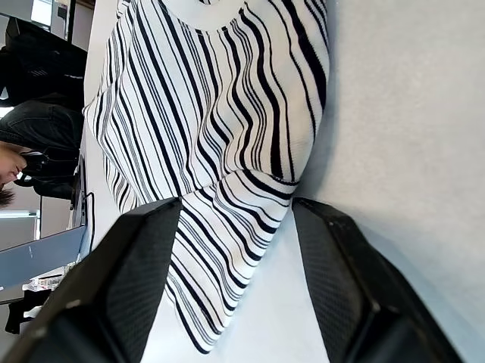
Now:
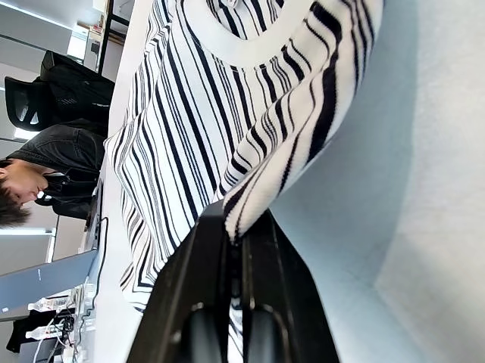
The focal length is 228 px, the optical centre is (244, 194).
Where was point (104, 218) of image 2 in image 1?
[89, 194]
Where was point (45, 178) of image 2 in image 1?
[23, 157]
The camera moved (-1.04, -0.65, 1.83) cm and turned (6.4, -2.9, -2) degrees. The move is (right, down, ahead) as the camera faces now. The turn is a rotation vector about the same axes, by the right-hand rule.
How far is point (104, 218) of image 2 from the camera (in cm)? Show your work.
Same point in image 1: (89, 194)
Lens distortion: small
Without the rotation = (89, 194) rotated by (-6.4, 2.9, 2) degrees = (104, 214)
Disparity in y = 214 - 218 = -4 px, too small to triangulate
Depth by eye ~ 60.4 cm
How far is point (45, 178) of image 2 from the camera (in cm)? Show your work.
Same point in image 1: (23, 157)
Lens distortion: small
Without the rotation = (23, 157) rotated by (-6.4, 2.9, 2) degrees = (48, 177)
Disparity in x = 48 - 45 = 3 px, too small to triangulate
Depth by eye ~ 93.4 cm
